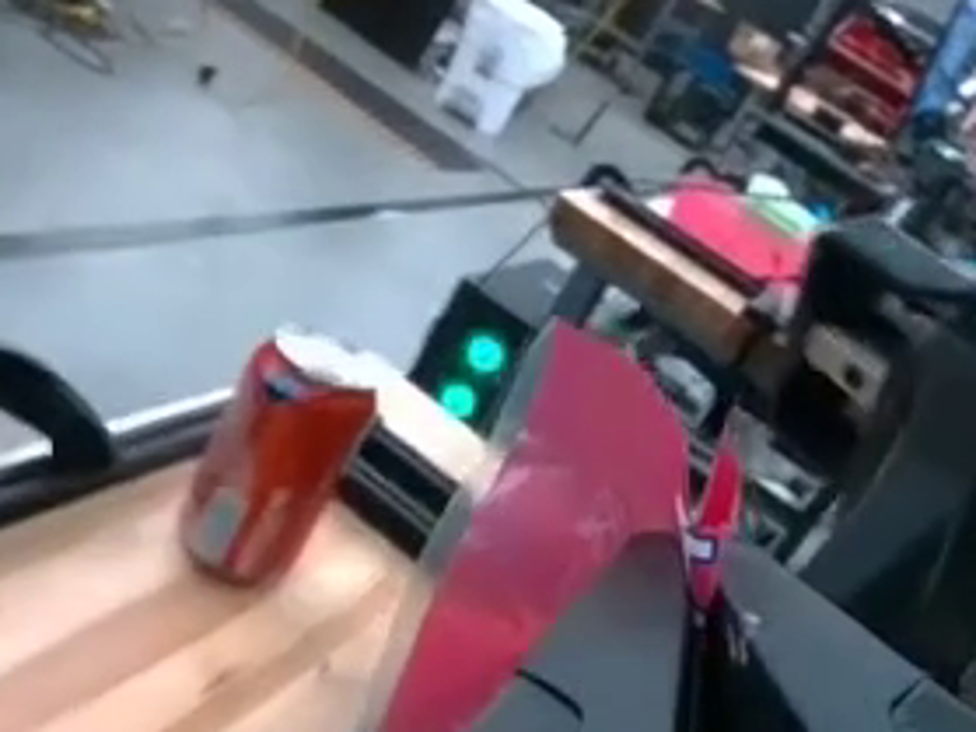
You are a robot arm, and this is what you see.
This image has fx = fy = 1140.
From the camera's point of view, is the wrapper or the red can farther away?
The red can.

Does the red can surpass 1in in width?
Yes.

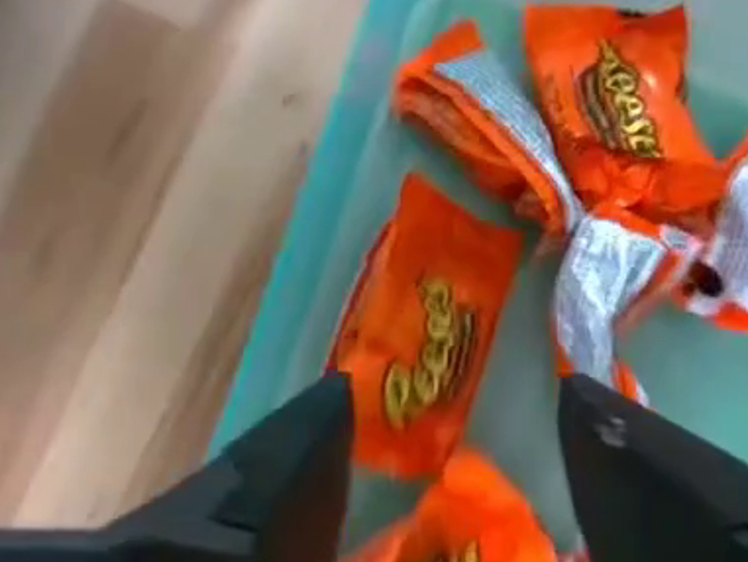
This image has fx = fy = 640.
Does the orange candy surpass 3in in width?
No.

